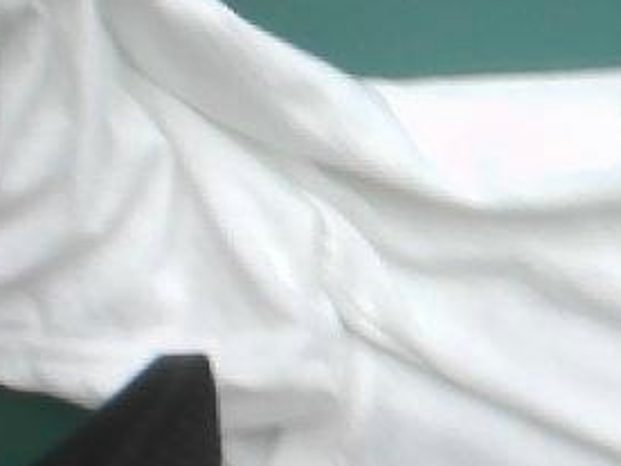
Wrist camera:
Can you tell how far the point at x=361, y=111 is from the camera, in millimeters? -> Somewhere near 351mm.
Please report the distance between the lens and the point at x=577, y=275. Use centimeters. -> 34.1cm from the camera.
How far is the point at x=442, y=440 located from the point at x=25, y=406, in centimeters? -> They're about 13.1cm apart.
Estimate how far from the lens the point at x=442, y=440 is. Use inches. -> 13.6in from the camera.
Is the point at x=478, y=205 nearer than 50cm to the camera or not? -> Yes
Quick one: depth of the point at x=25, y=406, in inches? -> 14.7in.
